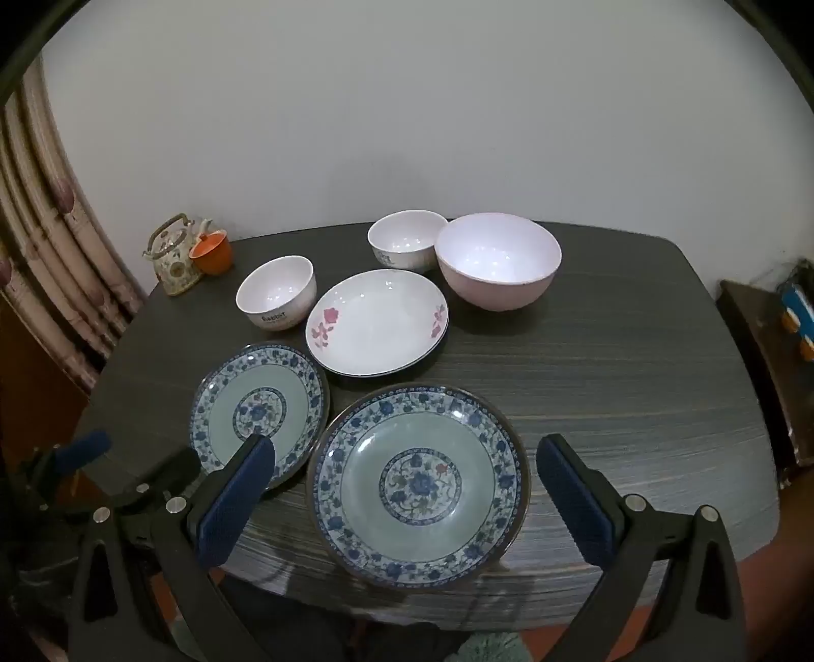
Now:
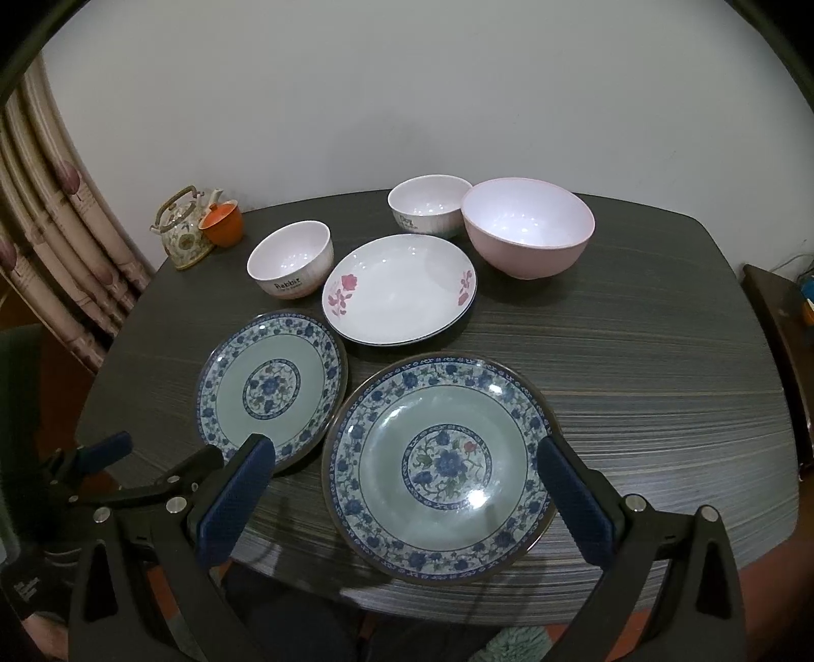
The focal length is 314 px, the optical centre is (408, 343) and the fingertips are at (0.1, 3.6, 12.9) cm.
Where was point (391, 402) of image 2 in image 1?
[369, 428]
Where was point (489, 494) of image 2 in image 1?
[459, 510]
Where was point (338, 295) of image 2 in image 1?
[320, 328]
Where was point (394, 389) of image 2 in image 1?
[372, 416]
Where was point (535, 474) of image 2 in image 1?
[502, 491]
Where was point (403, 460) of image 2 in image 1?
[380, 481]
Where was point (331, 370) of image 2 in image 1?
[314, 398]
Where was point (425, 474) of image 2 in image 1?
[400, 493]
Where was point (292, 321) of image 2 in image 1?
[278, 352]
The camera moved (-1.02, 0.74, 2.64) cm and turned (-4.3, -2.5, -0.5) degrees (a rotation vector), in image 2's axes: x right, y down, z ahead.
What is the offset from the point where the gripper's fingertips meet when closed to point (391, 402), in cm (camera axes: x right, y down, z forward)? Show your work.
In image 1: (369, 428)
Lens distortion: small
Without the rotation = (369, 428) rotated by (4.3, 2.5, 0.5) degrees = (383, 403)
Parallax in x = 383 - 391 = -8 px, too small to triangulate
Depth ≈ 27.0 cm
Right of the camera = (x - centre x) × depth / focal length = (391 - 408) × 27.0 / 314 = -1.5 cm
Down from the camera = (y - centre y) × depth / focal length = (402 - 343) × 27.0 / 314 = 5.1 cm
Offset = (right, down, depth) - fingertips = (-1.5, 5.1, 27.0) - (0.1, 3.6, 12.9) = (-1.6, 1.5, 14.1) cm
Between the fingers? no
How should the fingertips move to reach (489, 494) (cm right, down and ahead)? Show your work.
In image 1: (459, 510)
Lens distortion: too large to triangulate
Depth ≈ 21.5 cm
Right of the camera ≈ 6.2 cm
Down from the camera ≈ 11.6 cm
Offset = (right, down, depth) - fingertips = (6.2, 11.6, 21.5) - (0.1, 3.6, 12.9) = (6.1, 8.0, 8.6) cm
Between the fingers? no
